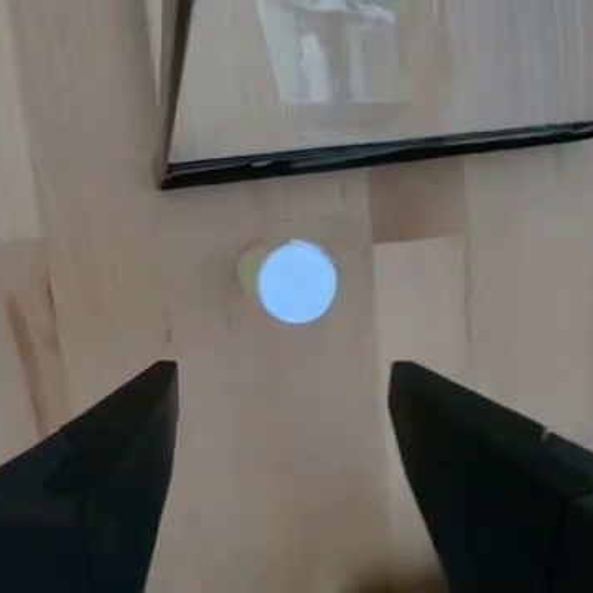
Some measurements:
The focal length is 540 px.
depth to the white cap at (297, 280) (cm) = 17
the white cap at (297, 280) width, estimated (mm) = 26
